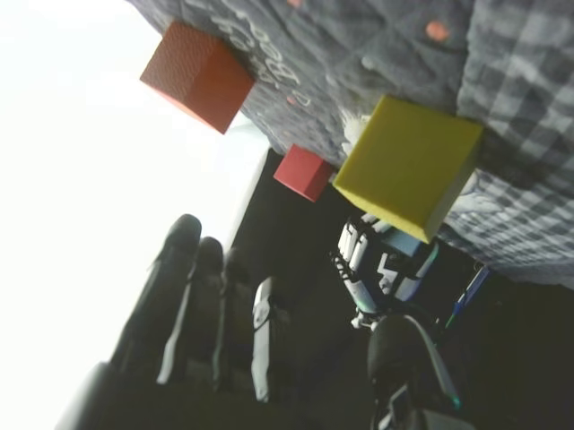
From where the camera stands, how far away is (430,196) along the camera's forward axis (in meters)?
0.14

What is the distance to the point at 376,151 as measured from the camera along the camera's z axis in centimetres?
14.6

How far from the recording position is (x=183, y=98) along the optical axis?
206 mm

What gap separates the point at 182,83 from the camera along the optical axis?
20.6 centimetres

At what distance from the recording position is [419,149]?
13.8cm

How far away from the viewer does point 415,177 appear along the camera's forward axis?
0.14 metres

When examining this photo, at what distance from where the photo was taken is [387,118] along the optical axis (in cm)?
14.6

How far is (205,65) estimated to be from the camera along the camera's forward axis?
203mm
